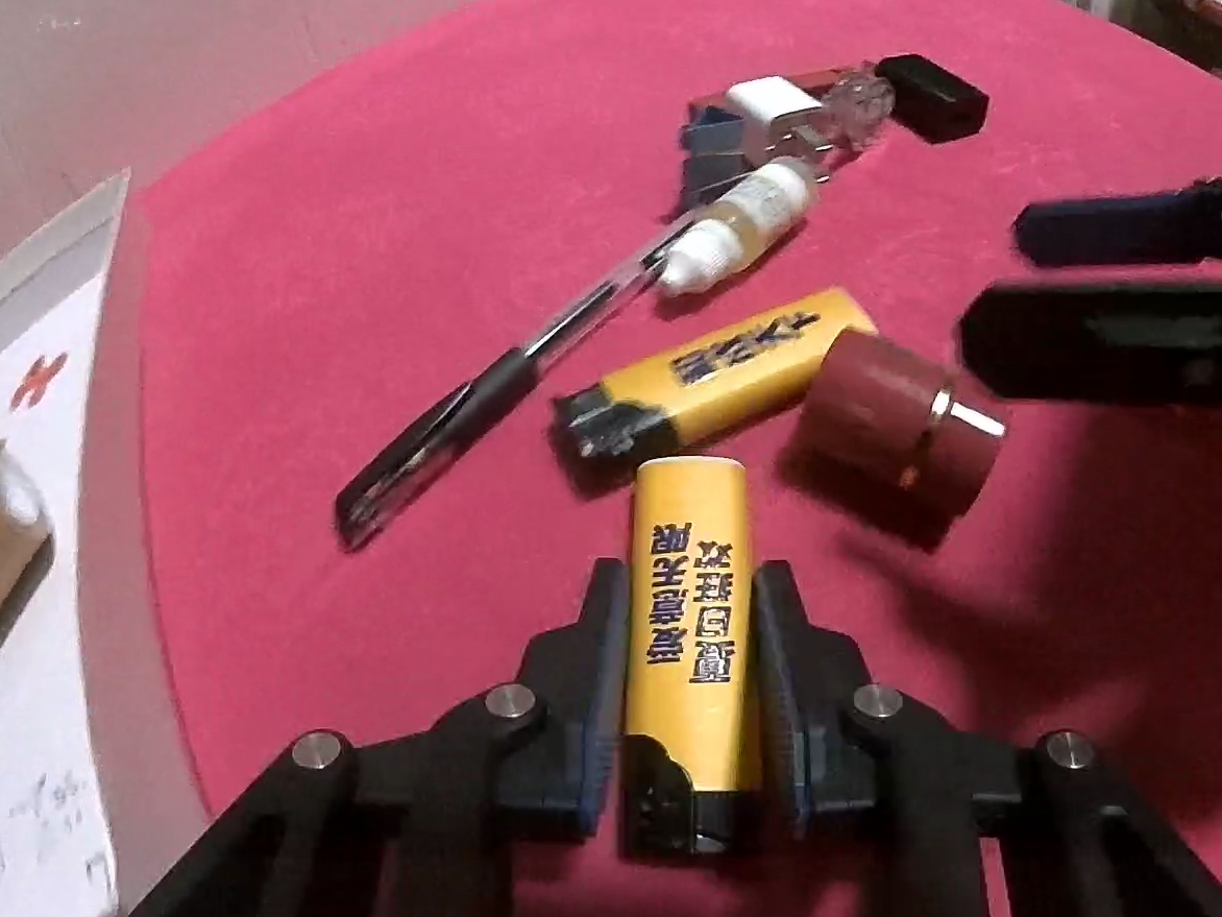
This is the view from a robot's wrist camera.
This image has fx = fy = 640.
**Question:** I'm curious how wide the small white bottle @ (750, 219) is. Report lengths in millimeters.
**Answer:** 19 mm

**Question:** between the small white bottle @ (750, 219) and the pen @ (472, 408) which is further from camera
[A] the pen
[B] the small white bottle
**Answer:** [B] the small white bottle

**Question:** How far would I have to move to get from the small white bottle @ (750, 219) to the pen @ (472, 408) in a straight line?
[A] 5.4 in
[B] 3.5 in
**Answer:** [B] 3.5 in

